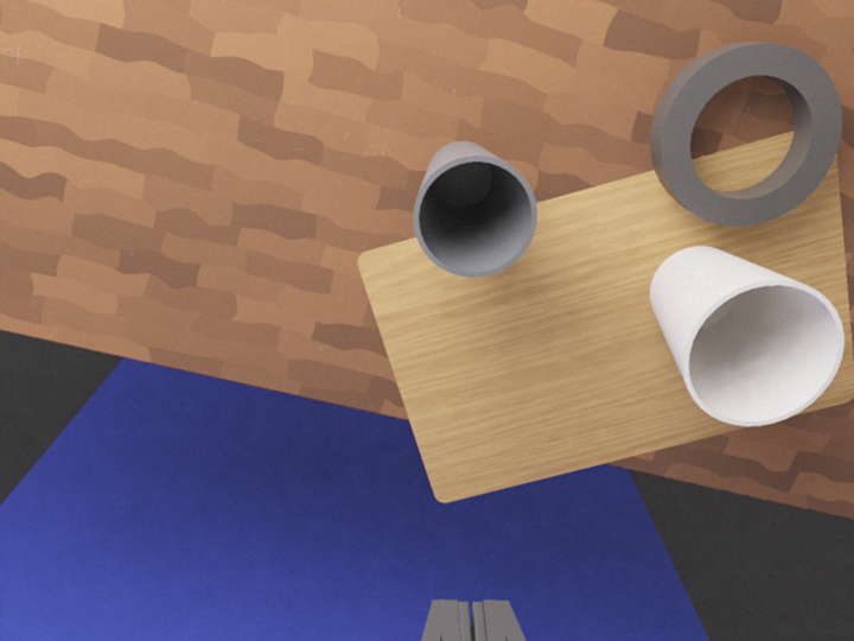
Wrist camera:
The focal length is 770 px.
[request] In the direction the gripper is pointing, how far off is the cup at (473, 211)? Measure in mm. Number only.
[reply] 383
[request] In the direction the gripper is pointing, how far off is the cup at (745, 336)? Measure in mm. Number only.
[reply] 367
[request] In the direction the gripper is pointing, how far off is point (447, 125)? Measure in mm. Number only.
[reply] 402
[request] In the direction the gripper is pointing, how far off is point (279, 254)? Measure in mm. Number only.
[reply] 399
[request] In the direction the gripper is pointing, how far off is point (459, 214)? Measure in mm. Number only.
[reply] 382
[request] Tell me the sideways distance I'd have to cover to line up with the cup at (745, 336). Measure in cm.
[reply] 21 right
